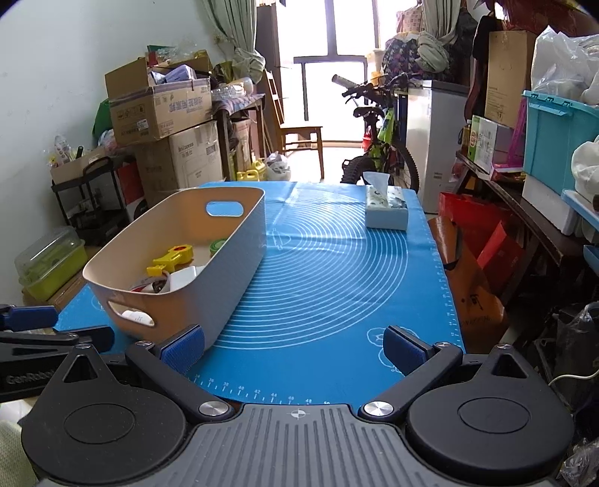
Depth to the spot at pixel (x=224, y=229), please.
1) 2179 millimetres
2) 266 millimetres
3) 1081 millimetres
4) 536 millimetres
4
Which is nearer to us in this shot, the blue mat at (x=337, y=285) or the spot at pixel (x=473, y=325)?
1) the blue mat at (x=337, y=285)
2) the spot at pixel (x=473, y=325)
1
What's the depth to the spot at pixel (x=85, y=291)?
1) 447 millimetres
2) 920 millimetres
1
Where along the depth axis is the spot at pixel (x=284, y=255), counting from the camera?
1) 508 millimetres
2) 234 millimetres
1
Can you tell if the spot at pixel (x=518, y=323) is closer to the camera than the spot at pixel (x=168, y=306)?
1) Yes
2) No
2
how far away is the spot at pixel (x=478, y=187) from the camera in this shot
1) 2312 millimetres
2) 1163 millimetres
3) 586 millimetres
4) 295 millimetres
2
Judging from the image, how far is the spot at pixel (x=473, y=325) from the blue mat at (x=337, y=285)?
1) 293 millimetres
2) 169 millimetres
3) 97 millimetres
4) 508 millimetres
4
